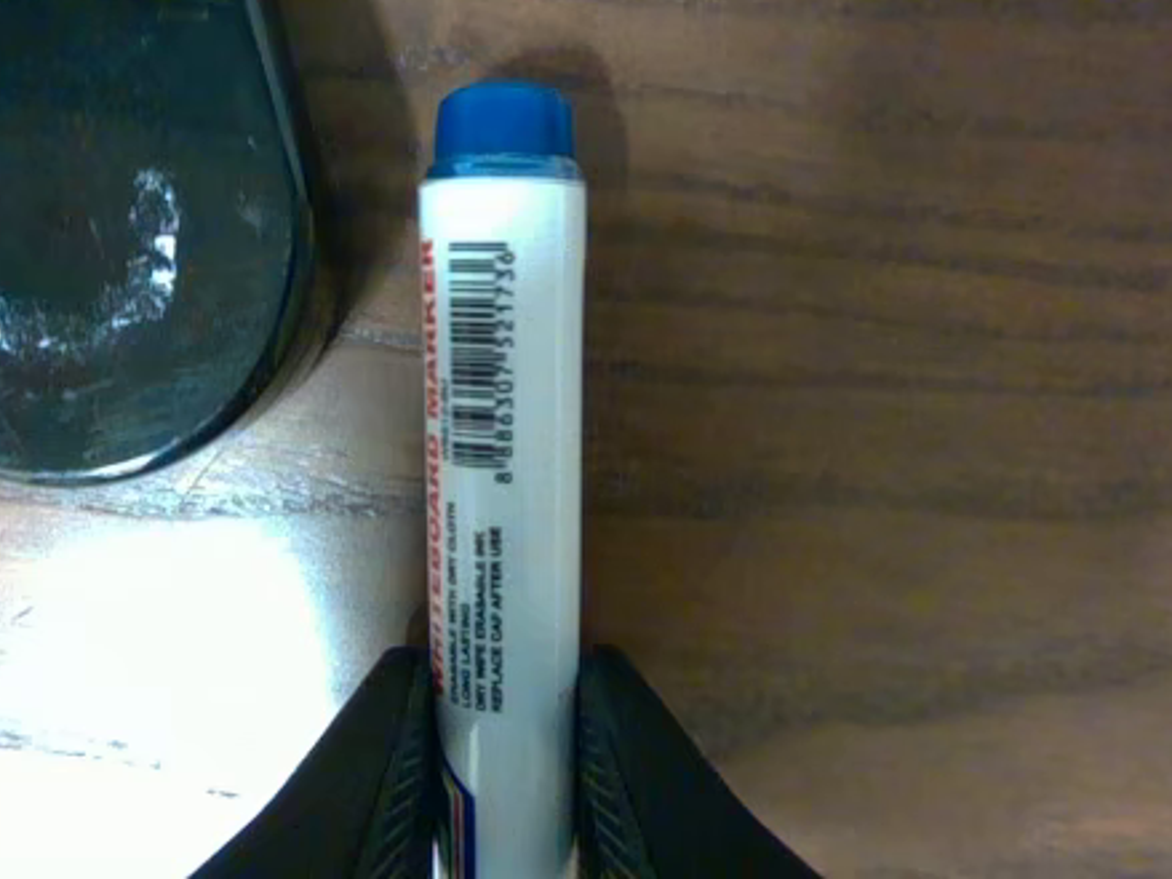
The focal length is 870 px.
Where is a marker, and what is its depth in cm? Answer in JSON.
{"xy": [503, 185], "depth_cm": 7.4}
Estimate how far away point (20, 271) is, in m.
0.07
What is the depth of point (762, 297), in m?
0.09
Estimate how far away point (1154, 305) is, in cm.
9.1
